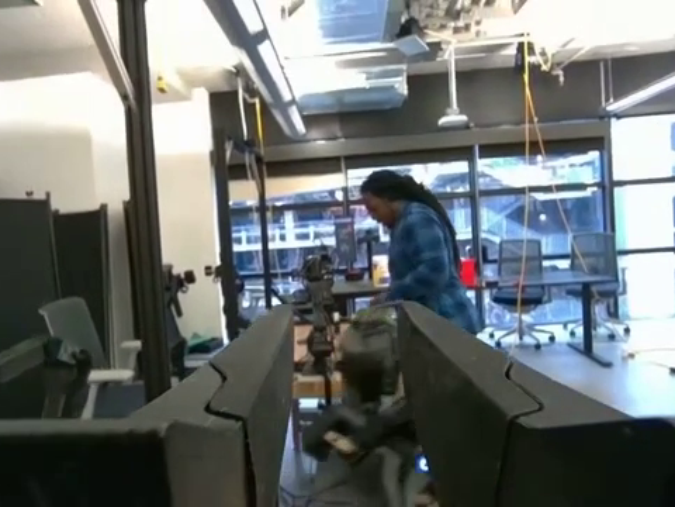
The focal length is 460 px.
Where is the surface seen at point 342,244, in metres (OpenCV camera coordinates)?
(0.030, -0.074, 3.689)

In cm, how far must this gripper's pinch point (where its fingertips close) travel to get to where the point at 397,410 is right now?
43.6

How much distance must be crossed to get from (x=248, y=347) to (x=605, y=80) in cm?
592.8

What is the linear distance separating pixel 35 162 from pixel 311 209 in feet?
9.119

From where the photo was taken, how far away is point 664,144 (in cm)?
496.1

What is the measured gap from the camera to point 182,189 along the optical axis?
4817mm

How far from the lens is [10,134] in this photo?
3.755 metres

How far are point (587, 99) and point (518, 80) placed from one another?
28.63 inches

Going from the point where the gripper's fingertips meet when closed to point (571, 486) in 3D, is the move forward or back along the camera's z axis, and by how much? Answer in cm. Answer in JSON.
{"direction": "back", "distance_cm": 5.9}

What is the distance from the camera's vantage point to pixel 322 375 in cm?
180.4

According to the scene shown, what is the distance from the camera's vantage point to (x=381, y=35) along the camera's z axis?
10.344 feet

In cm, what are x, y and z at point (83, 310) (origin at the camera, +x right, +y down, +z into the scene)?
(-148.3, 33.3, 258.3)

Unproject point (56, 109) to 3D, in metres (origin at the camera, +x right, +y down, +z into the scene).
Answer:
(-2.380, -1.221, 3.714)

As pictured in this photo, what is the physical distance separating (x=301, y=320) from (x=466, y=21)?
8.349 ft

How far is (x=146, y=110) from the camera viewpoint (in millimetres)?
731

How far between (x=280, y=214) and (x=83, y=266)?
7.984 ft

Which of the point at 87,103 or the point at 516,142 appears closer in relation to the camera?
the point at 87,103

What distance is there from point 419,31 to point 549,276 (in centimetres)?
289.1

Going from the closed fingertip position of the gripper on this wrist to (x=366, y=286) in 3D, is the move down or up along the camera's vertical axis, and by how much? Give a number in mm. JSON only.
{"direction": "down", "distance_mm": 215}

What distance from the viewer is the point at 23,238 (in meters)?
2.921

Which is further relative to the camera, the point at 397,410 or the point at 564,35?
the point at 564,35

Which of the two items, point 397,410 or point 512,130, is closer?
point 397,410

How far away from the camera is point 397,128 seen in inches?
206.22

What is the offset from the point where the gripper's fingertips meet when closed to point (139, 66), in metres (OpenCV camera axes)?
(-0.325, -0.319, 0.609)

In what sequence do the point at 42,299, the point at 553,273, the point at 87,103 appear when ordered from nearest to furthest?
the point at 42,299, the point at 87,103, the point at 553,273

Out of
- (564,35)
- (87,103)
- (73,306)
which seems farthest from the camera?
(564,35)

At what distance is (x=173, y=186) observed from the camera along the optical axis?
4820mm
